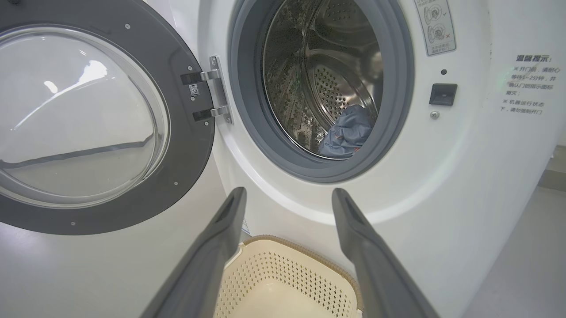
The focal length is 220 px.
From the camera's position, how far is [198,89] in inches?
17.22

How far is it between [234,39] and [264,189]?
0.30 meters

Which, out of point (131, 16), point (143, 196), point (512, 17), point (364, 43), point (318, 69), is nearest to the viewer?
point (512, 17)

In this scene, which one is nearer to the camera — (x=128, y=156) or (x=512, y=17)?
(x=512, y=17)

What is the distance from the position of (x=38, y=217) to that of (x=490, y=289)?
95.2cm

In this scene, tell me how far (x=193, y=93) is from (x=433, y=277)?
52.1 centimetres

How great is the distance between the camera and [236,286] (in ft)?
1.68

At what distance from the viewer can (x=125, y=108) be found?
38.2cm

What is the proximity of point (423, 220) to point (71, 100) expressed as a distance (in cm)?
55.4

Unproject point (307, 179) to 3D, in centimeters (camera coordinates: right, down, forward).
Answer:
(5.0, 0.6, 41.7)

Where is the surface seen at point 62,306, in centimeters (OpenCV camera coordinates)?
(-58.5, 35.1, 55.2)

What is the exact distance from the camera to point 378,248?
72mm

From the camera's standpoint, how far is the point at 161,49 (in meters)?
0.38

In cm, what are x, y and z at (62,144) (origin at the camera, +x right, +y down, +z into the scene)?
(-36.7, -5.4, 35.3)

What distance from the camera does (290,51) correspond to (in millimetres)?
652

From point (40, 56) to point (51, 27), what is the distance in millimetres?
47

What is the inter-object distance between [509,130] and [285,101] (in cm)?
55.2

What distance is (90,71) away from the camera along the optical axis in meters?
0.33

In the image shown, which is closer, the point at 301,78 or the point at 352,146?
the point at 352,146

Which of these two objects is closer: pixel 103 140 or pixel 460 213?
pixel 460 213

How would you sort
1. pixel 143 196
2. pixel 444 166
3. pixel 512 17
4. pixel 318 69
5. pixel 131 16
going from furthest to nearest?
pixel 318 69 → pixel 143 196 → pixel 131 16 → pixel 444 166 → pixel 512 17

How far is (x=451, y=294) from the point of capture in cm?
30.0

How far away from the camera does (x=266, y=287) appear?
1.847ft
